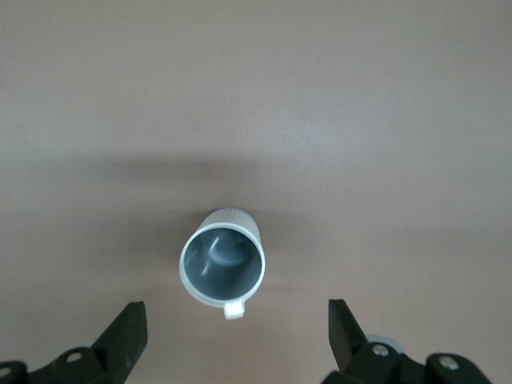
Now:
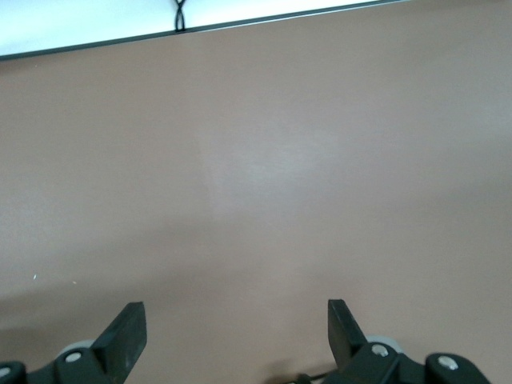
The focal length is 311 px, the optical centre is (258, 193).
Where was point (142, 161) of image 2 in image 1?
[37, 104]
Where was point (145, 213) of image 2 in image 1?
[29, 179]
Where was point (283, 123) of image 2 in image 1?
[256, 98]
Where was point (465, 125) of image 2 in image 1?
out of view
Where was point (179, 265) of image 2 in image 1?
[64, 260]
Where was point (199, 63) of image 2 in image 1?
out of view
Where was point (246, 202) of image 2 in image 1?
[174, 200]
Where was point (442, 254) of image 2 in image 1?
[435, 343]
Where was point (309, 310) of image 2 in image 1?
[227, 364]
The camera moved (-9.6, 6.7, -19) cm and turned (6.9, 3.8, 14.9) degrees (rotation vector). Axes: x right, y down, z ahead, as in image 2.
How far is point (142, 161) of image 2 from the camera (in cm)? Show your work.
Same point in image 1: (37, 104)
Lens distortion: small
With the camera's turn undone = (37, 104) rotated by (-6.9, -3.8, -14.9) degrees = (-3, 203)
Parallax in x = -3 - 142 = -145 px
Pixels from centre = -3 - 258 = -261 px
Depth = (focal length * move right - pixels from centre * move ahead) / parallax = (311 * (-9.6) - (-261) * (-19)) / (-145) = (-2985.6 - 4959) / (-145) = -7944.6 / (-145) = 54.8 cm
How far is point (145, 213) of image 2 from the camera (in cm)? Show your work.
Same point in image 1: (29, 179)
Lens distortion: small
With the camera's turn undone = (29, 179) rotated by (-6.9, -3.8, -14.9) degrees = (2, 283)
Parallax in x = 2 - 145 = -143 px
Pixels from centre = 2 - 258 = -256 px
Depth = (focal length * move right - pixels from centre * move ahead) / parallax = (311 * (-9.6) - (-256) * (-19)) / (-143) = (-2985.6 - 4864) / (-143) = -7849.6 / (-143) = 54.9 cm
